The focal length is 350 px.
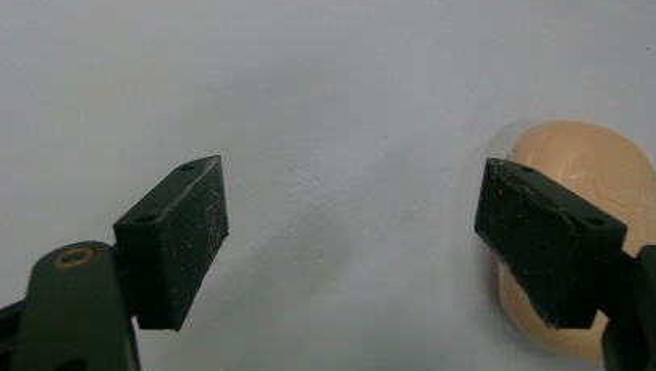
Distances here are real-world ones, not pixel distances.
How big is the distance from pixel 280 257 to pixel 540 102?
0.14 m

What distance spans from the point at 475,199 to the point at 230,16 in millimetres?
153

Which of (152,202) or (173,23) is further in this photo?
(173,23)

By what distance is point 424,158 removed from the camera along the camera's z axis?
157 millimetres

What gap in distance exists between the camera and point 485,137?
0.16 m

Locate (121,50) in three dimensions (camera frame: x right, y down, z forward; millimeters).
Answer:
(-103, -68, 174)

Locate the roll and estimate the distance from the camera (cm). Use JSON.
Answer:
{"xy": [582, 166], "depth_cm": 13.1}

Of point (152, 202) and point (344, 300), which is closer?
point (152, 202)

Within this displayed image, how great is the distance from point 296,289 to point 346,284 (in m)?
0.02

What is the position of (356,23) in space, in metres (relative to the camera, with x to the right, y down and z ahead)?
(0.015, -0.086, 0.185)

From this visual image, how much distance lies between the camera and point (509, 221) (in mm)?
89

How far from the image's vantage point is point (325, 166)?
0.505 feet

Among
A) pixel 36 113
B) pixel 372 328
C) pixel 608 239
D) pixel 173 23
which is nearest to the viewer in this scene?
pixel 608 239

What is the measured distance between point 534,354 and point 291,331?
0.09m

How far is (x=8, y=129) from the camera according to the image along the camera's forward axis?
15.6 centimetres

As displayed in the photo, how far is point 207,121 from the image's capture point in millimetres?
161

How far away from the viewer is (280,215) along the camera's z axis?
0.476 feet

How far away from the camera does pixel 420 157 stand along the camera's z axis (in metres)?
0.16
